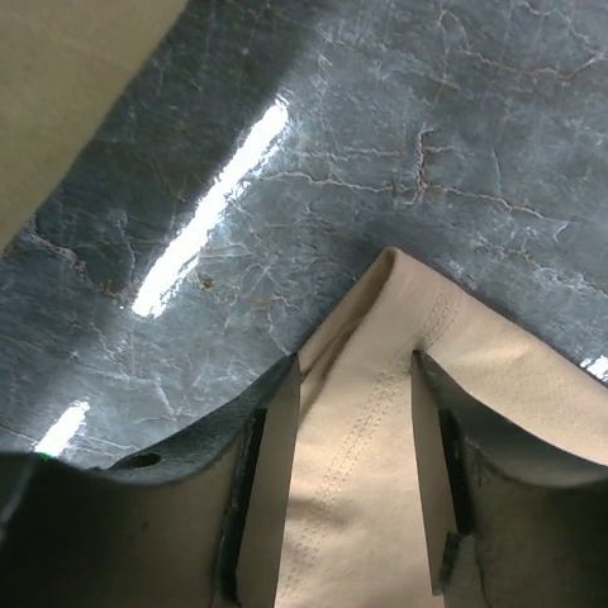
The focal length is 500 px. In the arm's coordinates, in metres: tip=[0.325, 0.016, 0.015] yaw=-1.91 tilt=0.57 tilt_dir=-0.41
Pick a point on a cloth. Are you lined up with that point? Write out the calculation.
Cloth: at (354, 554)
Spot straight below the gripper: (353, 367)
Offset right in the picture ≈ 0.000 m
Offset up in the picture ≈ -0.067 m
Picture right, in the arm's axes = (cos(yaw), sin(yaw)) = (cos(-1.91), sin(-1.91)) = (-0.333, -0.943)
Picture up, in the arm's axes = (-sin(yaw), cos(yaw)) = (0.943, -0.333)
Move = offset right * picture right + offset up * picture up = 0.000 * (-0.333, -0.943) + (-0.067) * (0.943, -0.333) = (-0.063, 0.022) m
New position = tip + move = (0.325, 0.016) + (-0.063, 0.022) = (0.262, 0.038) m
Length of the move = sqrt((-0.063)^2 + 0.022^2) = 0.067 m
Lined up (within 0.02 m)? 0.067 >= 0.02, so no
